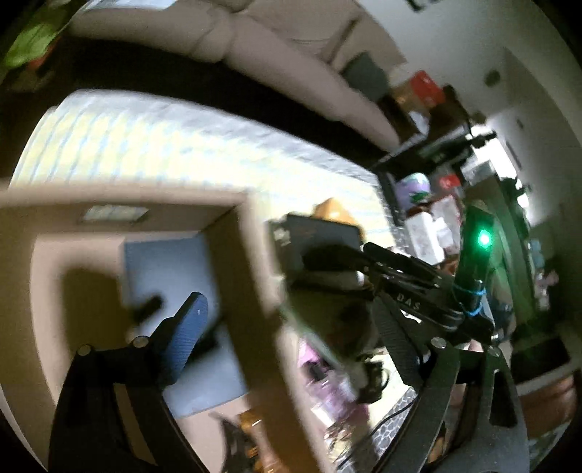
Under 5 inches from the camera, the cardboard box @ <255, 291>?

nope

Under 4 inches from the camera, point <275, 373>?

nope

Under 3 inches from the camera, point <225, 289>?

nope

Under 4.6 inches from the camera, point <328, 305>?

nope

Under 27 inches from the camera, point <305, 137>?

nope

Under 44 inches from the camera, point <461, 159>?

nope

